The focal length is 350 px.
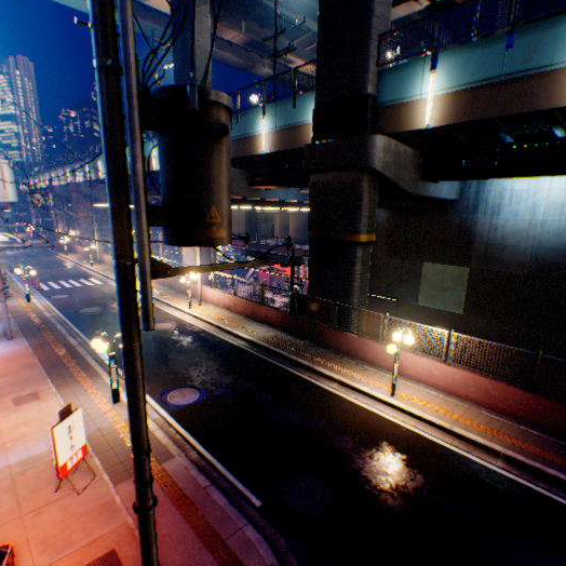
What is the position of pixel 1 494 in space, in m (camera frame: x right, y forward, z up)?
(-6.00, 7.30, -4.53)

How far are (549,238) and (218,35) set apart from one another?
115ft

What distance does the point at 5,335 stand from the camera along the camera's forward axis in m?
16.5

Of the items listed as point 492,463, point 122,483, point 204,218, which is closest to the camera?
point 204,218

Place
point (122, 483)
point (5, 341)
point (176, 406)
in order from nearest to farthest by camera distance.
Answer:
point (122, 483) → point (176, 406) → point (5, 341)

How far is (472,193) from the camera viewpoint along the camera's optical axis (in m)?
20.7

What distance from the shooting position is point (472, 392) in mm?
11135

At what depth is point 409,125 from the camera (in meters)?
14.2

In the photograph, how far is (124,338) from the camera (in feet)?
12.3

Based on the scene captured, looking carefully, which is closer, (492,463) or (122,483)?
(122,483)

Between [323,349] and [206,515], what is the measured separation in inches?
375

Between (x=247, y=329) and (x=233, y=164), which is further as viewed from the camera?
(x=233, y=164)

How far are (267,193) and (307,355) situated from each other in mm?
17591

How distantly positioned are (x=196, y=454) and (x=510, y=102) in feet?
47.9

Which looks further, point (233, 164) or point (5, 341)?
point (233, 164)

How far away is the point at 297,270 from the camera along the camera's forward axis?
46.9 meters

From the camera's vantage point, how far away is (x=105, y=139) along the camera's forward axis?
11.1ft

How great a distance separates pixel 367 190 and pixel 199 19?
58.9ft

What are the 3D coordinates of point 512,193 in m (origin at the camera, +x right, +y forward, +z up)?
(12.78, 19.22, 4.90)

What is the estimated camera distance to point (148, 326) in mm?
3761

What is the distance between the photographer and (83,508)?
6967mm

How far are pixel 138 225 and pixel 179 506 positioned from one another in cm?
633

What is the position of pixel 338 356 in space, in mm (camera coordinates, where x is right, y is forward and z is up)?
(2418, 14766, -3238)
